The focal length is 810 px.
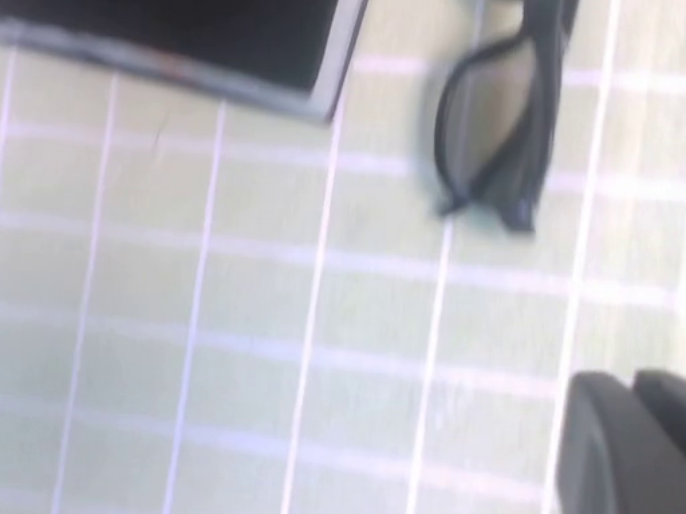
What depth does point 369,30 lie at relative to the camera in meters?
0.320

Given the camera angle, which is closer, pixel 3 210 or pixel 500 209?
pixel 500 209

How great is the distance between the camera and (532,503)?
297mm

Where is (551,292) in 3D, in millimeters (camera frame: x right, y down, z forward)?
(76, 13, 301)

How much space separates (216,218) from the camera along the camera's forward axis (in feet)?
1.088

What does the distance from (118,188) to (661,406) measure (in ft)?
0.917

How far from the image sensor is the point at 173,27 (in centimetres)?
31.7

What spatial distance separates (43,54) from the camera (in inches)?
13.75

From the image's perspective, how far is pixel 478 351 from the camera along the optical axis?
0.305m

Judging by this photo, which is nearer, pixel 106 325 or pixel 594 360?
pixel 594 360

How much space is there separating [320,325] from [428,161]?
0.249ft

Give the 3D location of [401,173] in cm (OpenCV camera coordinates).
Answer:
(2.2, -3.2, 31.5)

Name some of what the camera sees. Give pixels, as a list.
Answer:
- glasses (512,91)

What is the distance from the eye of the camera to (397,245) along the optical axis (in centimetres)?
31.4

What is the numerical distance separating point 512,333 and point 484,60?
103mm

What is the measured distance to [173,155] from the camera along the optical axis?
338 mm

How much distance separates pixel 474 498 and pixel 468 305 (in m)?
0.072
